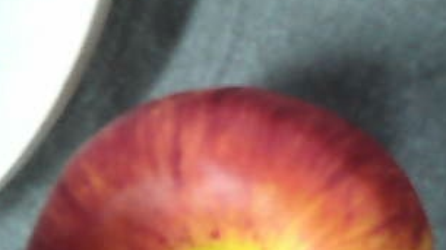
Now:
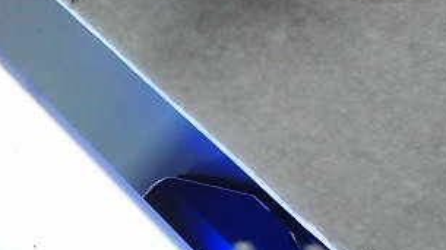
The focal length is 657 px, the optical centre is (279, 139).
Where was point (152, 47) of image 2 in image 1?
out of view
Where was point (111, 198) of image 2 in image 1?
out of view
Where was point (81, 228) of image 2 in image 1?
out of view
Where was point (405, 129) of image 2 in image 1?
out of view
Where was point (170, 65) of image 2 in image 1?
out of view
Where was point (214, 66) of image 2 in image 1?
out of view
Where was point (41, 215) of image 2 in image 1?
out of view
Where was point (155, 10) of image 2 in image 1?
out of view
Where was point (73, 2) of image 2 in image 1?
out of view
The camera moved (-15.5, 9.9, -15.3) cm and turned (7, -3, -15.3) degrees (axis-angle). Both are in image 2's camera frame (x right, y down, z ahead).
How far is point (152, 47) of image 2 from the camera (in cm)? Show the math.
Match in image 1: out of view, so can't triangulate
Estimated depth ~ 35.9 cm
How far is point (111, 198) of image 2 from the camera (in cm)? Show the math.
Match in image 1: out of view, so can't triangulate
Estimated depth ~ 34.9 cm
